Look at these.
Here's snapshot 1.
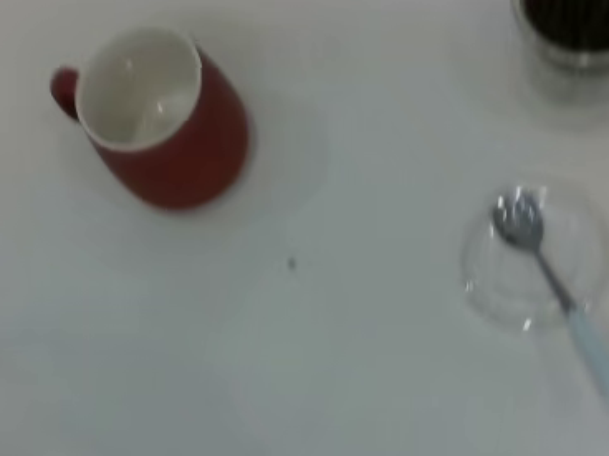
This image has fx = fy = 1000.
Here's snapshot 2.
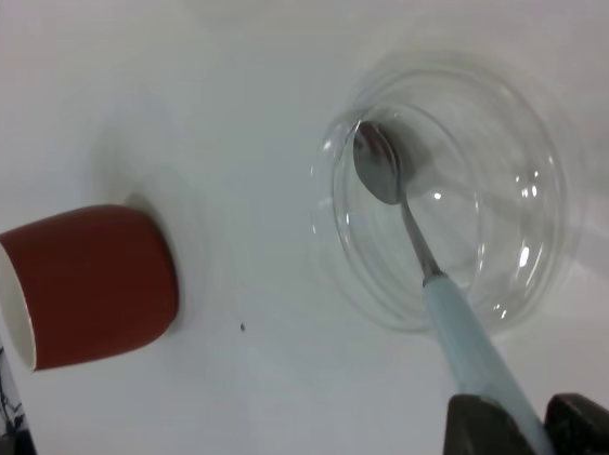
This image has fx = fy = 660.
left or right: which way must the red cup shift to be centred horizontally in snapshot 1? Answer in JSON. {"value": "right"}
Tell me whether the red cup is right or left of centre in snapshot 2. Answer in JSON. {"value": "left"}
